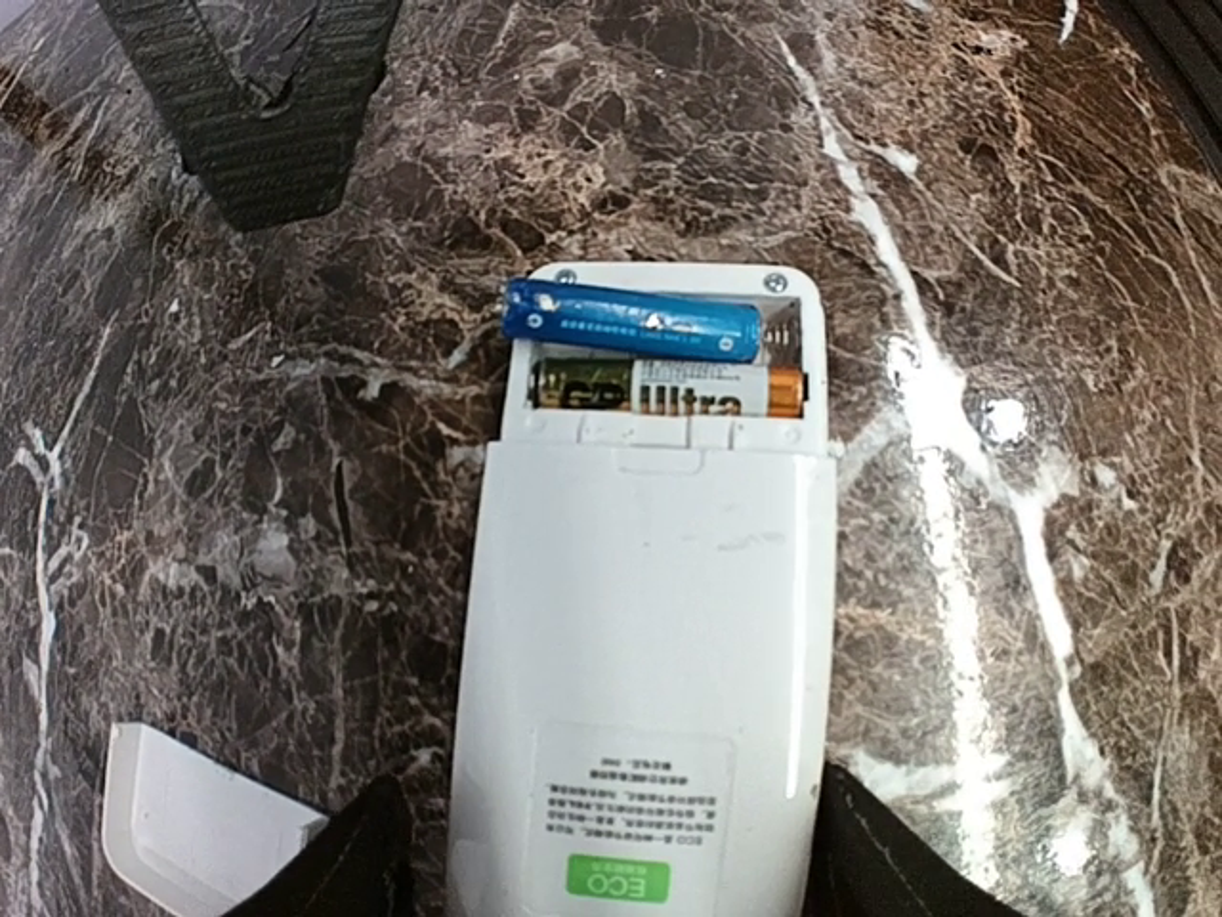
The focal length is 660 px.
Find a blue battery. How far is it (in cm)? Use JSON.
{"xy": [545, 310], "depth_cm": 10.2}
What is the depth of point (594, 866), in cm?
8.2
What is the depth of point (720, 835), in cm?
8.1
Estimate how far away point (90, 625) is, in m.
0.126
